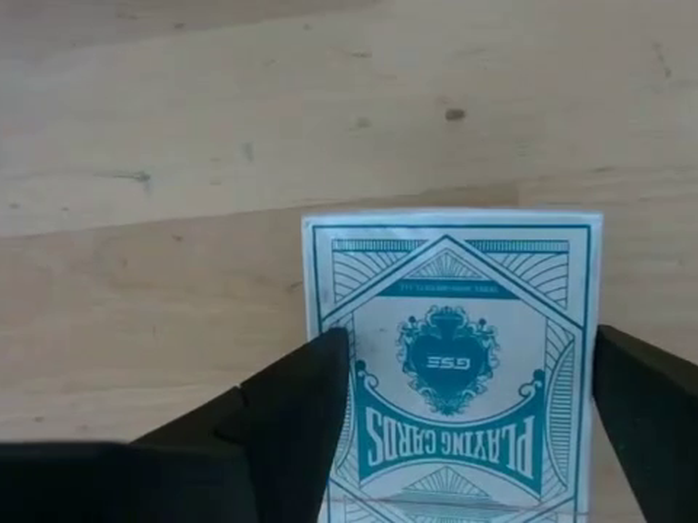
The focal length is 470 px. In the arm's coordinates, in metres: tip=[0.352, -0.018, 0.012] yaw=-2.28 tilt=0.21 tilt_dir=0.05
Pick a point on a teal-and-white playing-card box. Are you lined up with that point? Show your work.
Teal-and-white playing-card box: pixel (458, 289)
Where the gripper would land: (465, 344)
Error right in the image ≈ -0.002 m
Error up in the image ≈ 0.016 m
Image right, in the arm's axes = (cos(yaw), sin(yaw)) = (cos(-2.28), sin(-2.28)) = (-0.651, -0.759)
Image up, in the arm's axes = (-sin(yaw), cos(yaw)) = (0.759, -0.651)
Move = error right · image right + error up · image up = -0.002 · (-0.651, -0.759) + 0.016 · (0.759, -0.651) = (0.013, -0.009) m
Goal = tip + move = (0.352, -0.018) + (0.013, -0.009) = (0.365, -0.027) m
Distance to move = √(0.013² + (-0.009)²) = 0.016 m
Lined up (within 0.02 m)? 0.016 < 0.02, so yes
